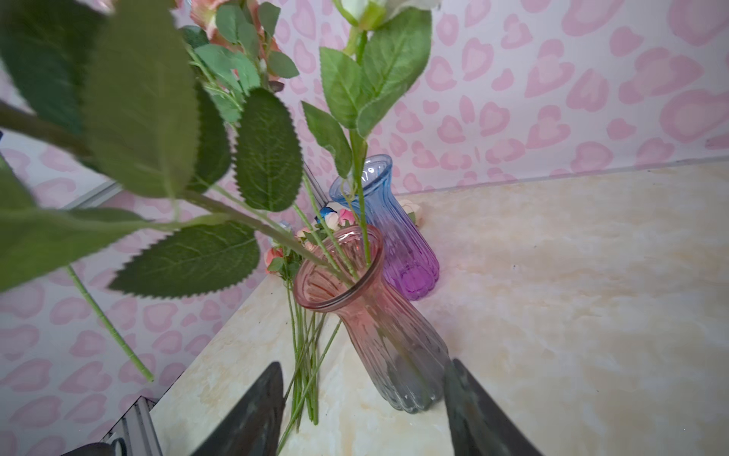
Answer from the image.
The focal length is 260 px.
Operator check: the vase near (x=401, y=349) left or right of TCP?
right
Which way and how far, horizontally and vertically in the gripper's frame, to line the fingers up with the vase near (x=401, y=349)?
1.6 inches to the right / 5.5 inches down
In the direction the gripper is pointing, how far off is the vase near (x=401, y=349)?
about 5.0 inches
